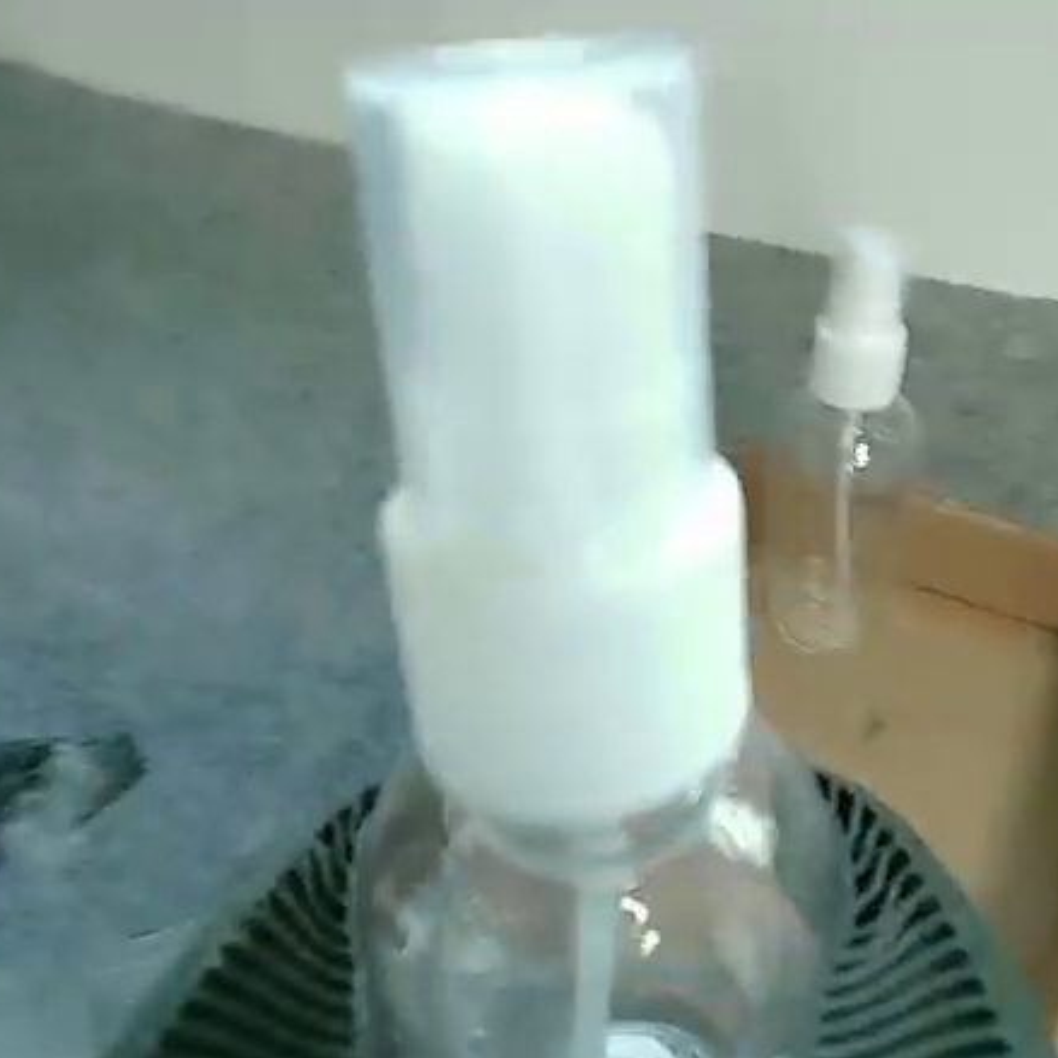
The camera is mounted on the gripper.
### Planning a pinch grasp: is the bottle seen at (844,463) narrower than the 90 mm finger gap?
Yes

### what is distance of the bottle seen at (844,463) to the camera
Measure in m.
0.291

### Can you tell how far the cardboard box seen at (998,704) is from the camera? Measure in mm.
335

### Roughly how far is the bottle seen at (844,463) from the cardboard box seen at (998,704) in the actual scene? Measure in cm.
10.0

